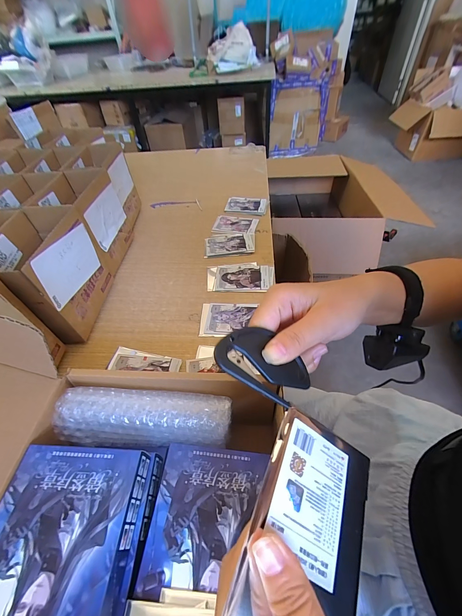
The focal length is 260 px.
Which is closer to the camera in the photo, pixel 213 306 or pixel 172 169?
pixel 213 306

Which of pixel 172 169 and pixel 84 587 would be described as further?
pixel 172 169

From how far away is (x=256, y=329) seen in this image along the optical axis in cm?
17.8

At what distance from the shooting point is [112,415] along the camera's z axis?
24.2cm

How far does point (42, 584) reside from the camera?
170 millimetres

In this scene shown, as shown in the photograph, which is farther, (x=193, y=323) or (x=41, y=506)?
(x=193, y=323)

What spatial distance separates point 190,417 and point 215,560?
0.10 metres

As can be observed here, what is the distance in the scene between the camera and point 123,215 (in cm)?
55.5

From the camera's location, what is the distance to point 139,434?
24.7cm

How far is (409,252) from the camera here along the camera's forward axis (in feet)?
5.56

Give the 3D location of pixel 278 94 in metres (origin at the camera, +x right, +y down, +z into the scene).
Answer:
(0.390, -1.753, 2.125)

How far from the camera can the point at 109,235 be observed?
50.4cm

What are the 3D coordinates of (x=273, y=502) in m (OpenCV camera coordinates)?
(0.022, 0.100, 0.133)

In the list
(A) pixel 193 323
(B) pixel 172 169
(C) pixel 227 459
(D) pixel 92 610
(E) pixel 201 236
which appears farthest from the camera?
(B) pixel 172 169

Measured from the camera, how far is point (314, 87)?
1956 millimetres

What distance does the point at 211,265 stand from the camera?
20.73 inches

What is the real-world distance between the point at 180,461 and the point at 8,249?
374 millimetres

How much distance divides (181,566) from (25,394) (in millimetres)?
199

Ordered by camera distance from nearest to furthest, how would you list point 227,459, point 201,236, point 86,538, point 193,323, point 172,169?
point 86,538, point 227,459, point 193,323, point 201,236, point 172,169

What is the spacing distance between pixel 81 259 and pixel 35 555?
0.35 metres

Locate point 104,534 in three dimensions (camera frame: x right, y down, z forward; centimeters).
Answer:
(-9.1, 16.2, 18.6)

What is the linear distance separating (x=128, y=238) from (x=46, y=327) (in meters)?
0.28

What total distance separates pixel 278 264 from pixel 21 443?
807 millimetres
